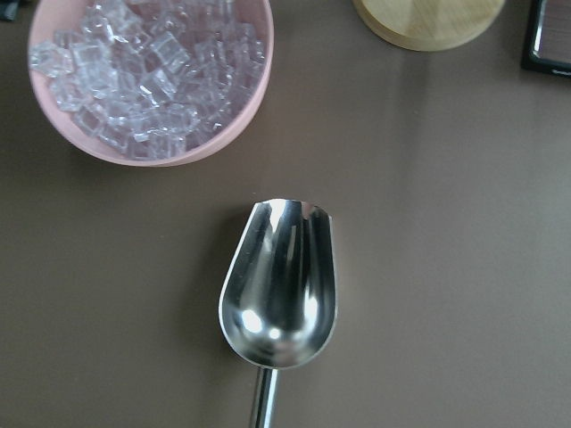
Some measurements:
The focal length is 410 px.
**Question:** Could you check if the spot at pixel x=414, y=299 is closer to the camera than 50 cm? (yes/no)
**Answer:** Yes.

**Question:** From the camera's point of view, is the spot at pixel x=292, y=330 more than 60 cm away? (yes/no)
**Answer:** No.

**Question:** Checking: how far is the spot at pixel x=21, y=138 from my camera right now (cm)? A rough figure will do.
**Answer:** It's roughly 43 cm from the lens.

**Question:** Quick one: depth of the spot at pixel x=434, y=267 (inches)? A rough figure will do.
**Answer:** That's 15 in.

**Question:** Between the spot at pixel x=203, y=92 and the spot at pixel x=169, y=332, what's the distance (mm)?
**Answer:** 222 mm

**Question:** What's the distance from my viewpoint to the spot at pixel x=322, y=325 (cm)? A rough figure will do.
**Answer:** The depth is 34 cm.

